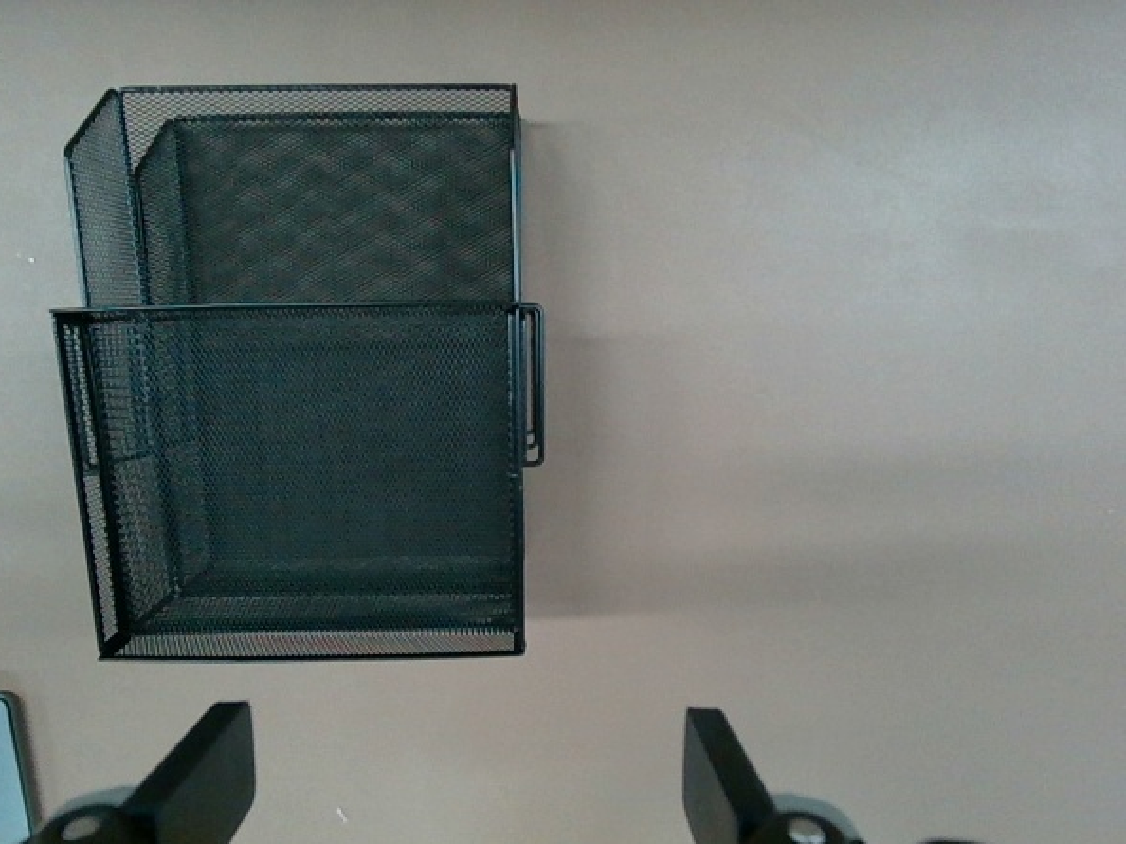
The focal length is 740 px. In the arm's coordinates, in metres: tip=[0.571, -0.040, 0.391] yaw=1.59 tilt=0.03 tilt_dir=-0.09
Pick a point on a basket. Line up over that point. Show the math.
Basket: at (302, 351)
Spot straight below the gripper: (506, 461)
Offset right in the picture: about -0.147 m
Offset up in the picture: about 0.083 m
Picture right, in the arm's axes = (cos(yaw), sin(yaw)) = (cos(1.59), sin(1.59)) = (-0.019, 1.000)
Picture up, in the arm's axes = (-sin(yaw), cos(yaw)) = (-1.000, -0.019)
Move = offset right * picture right + offset up * picture up = -0.147 * (-0.019, 1.000) + 0.083 * (-1.000, -0.019) = (-0.080, -0.149) m
Target = tip + move = (0.571, -0.040) + (-0.080, -0.149) = (0.491, -0.189) m
Length of the move = sqrt((-0.080)^2 + (-0.149)^2) = 0.169 m
Already lined up (within 0.02 m)? 0.169 >= 0.02, so no
